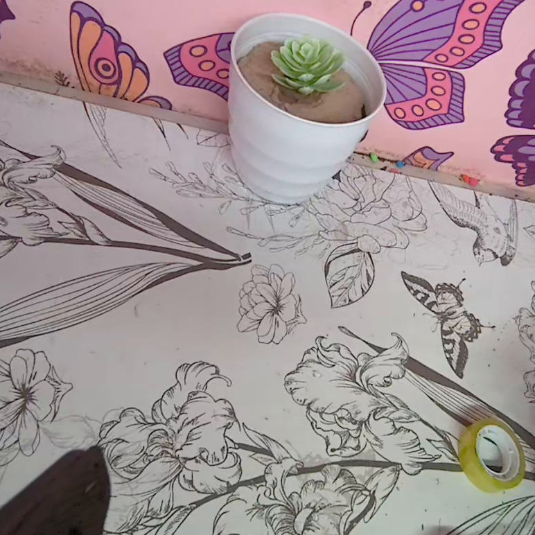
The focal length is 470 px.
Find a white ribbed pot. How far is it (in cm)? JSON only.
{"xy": [290, 152], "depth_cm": 36.3}
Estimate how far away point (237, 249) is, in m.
0.40
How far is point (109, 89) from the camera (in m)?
0.47
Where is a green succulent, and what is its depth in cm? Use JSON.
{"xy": [309, 59], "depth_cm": 37.3}
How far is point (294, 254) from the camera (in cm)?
41.2
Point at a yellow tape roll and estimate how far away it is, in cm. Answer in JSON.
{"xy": [494, 432], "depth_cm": 35.8}
